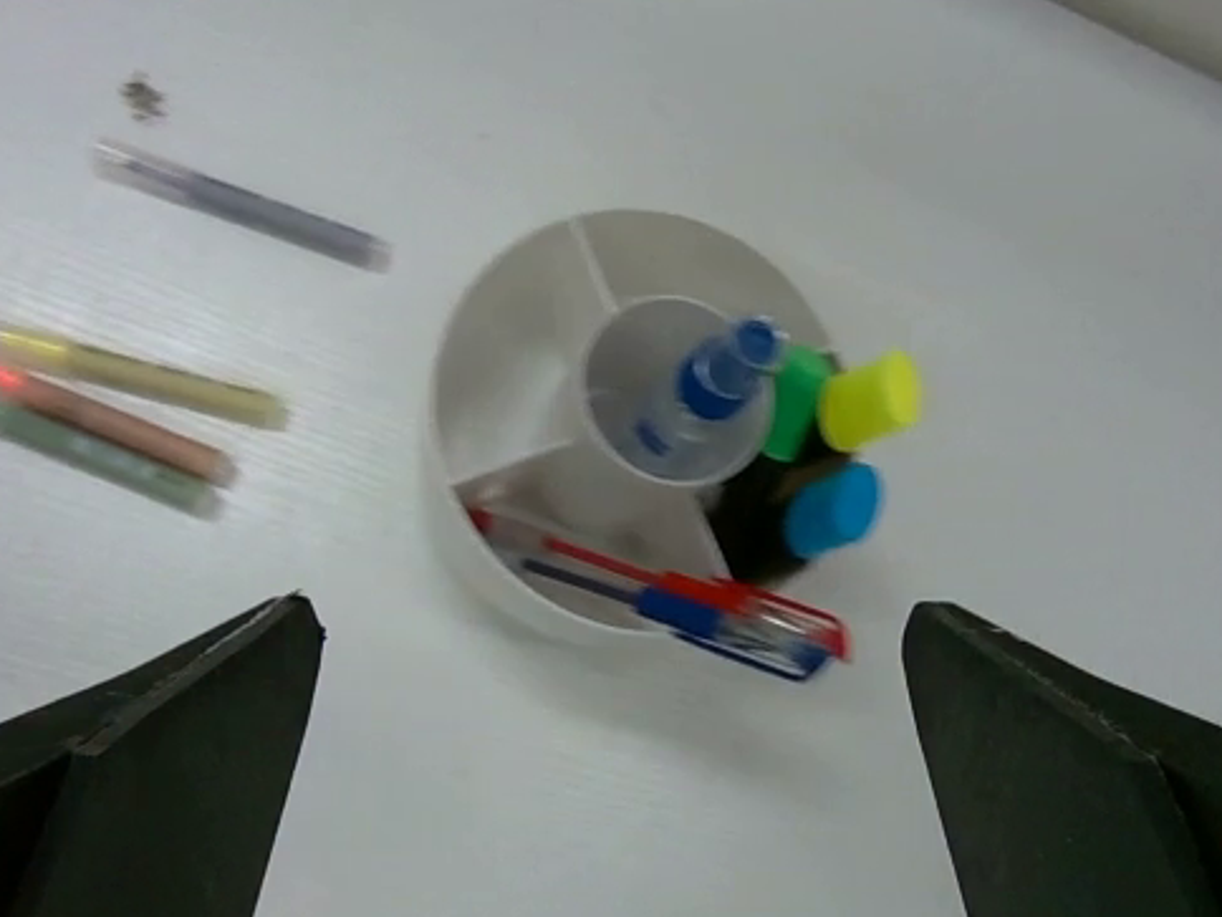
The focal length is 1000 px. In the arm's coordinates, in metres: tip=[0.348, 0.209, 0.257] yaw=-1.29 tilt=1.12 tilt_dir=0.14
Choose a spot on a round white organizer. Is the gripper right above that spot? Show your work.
Round white organizer: pixel (521, 324)
Where the gripper would land: (440, 690)
Error right in the image ≈ 0.016 m
Error up in the image ≈ 0.124 m
Image right, in the arm's axes = (cos(yaw), sin(yaw)) = (cos(-1.29), sin(-1.29)) = (0.277, -0.961)
Image up, in the arm's axes = (-sin(yaw), cos(yaw)) = (0.961, 0.277)
Move = error right · image right + error up · image up = 0.016 · (0.277, -0.961) + 0.124 · (0.961, 0.277) = (0.124, 0.019) m
Target = tip + move = (0.348, 0.209) + (0.124, 0.019) = (0.472, 0.228) m
Distance to move = √(0.124² + 0.019²) = 0.125 m
Lined up (within 0.02 m)? 0.125 ≥ 0.02, so no
